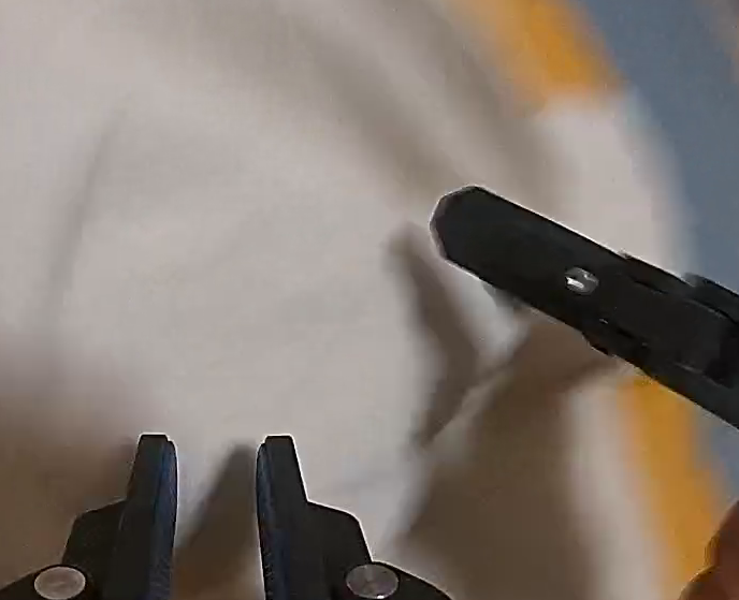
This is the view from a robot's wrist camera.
Is point (698, 8) more than 420mm from where the picture was taken? yep
What is the distance between the camera and point (686, 233)? Answer in millimeters. 515mm
Measure the straight-line distance from point (698, 8) to point (686, 233). Answer in millimeters. 610mm
How far is point (602, 13) to point (719, 485)? Answer in millimeters. 426mm
camera to point (602, 13) distance pls
Answer in millimeters. 569mm
Please tell me the depth of point (719, 485) as seen from the camera. Answer in millimeters. 424mm
